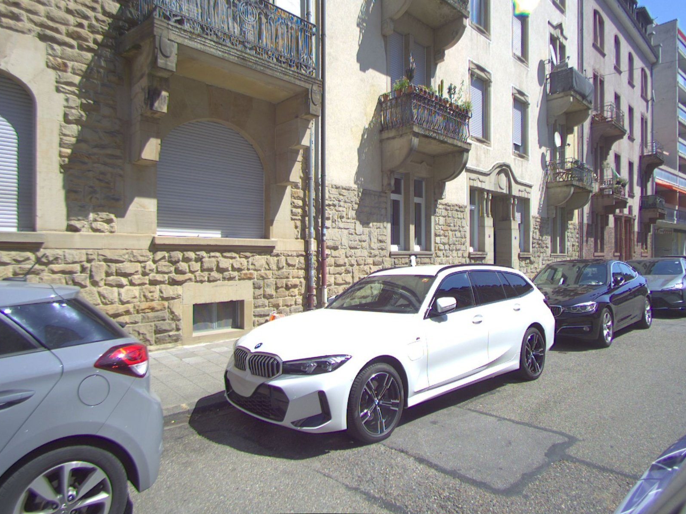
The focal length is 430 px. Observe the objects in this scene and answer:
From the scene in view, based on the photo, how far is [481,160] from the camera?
13970 millimetres

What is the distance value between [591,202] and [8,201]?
2342 cm

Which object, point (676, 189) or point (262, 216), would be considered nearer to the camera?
point (262, 216)

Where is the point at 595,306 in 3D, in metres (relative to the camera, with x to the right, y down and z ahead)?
(4.25, 0.81, 7.40)

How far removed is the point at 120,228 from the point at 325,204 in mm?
4096

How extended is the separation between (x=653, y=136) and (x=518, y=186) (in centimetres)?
2242

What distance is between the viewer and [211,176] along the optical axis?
755 cm

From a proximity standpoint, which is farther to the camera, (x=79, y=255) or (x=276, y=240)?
(x=276, y=240)

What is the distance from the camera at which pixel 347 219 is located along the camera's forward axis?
9694 millimetres

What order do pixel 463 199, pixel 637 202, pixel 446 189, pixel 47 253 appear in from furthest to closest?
pixel 637 202
pixel 463 199
pixel 446 189
pixel 47 253

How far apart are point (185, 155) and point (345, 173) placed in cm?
371

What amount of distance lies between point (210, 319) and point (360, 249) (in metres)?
3.94

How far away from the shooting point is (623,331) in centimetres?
883

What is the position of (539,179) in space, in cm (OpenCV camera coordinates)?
(778, -296, 1724)

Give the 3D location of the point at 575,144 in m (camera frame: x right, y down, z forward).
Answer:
(10.76, -5.03, 20.18)

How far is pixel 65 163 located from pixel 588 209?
2232 cm

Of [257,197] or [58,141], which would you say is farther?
[257,197]

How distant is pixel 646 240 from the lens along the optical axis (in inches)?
1187

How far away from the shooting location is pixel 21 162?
558cm

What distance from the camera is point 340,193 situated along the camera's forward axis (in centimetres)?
954

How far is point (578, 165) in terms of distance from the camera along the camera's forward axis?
17.7 m

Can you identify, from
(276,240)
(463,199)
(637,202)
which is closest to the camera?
(276,240)

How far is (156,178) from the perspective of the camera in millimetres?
6669
